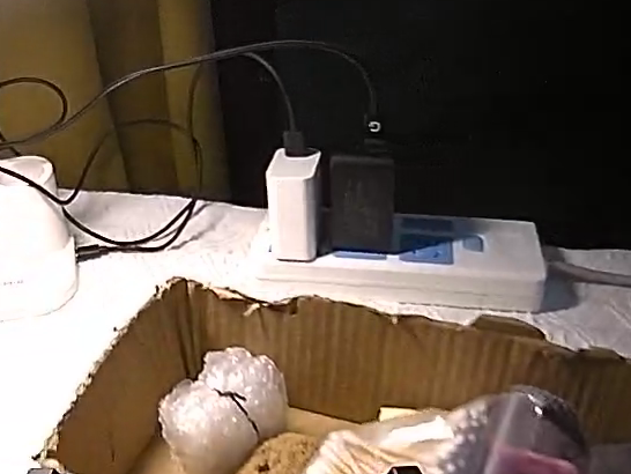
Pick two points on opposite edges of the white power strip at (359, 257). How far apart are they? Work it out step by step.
Real size ≈ 18.8 cm
Edges: (251, 252), (544, 267)
Size in the image = √((544 - 251)² + (267 - 252)²) = 293 px
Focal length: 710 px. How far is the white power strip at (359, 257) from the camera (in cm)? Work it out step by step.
Distance from the camera = focal length · real size / size in the image = 710 · 18.8 / 293 = 45.6 cm
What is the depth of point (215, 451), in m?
0.305
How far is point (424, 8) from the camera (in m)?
0.768
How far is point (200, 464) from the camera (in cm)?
30.6
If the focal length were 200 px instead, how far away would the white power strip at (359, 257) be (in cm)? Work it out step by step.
Distance from the camera = focal length · real size / size in the image = 200 · 18.8 / 293 = 12.8 cm
